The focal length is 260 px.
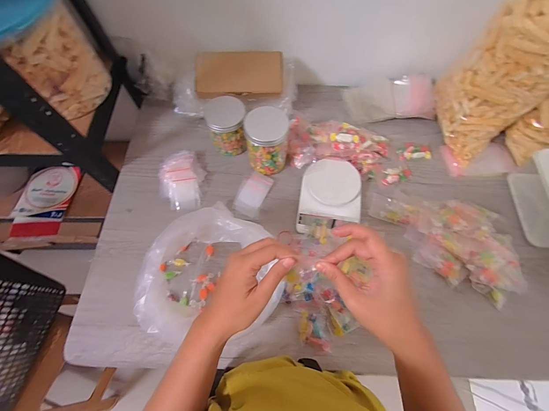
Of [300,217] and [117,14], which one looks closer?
[300,217]

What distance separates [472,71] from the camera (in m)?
0.515

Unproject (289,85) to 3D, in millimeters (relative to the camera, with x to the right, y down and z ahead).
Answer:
(37, -290, 631)

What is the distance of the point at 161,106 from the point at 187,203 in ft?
0.984

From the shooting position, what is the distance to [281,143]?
0.531 meters

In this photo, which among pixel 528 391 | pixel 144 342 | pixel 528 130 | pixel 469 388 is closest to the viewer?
pixel 144 342

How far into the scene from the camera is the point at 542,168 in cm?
52.0

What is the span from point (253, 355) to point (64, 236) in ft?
3.634

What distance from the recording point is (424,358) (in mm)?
234

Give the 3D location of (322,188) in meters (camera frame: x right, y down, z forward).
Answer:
(0.105, -0.037, 0.571)

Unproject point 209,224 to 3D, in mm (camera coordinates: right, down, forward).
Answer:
(-109, 31, 437)

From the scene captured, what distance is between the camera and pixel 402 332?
0.231m

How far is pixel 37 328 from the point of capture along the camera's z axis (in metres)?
0.713

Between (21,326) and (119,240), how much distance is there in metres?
0.413

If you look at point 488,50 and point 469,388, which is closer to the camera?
point 488,50

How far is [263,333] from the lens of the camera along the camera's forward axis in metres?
0.488

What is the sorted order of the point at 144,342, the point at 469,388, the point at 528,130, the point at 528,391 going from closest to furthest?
the point at 144,342
the point at 528,130
the point at 528,391
the point at 469,388

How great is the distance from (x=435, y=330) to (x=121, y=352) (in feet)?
1.946

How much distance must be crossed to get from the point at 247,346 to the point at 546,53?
27.74 inches

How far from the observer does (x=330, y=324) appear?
0.476 meters

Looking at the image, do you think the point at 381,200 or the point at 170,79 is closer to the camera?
the point at 381,200

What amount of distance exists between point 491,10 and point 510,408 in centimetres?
113.1

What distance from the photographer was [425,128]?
66.7 cm
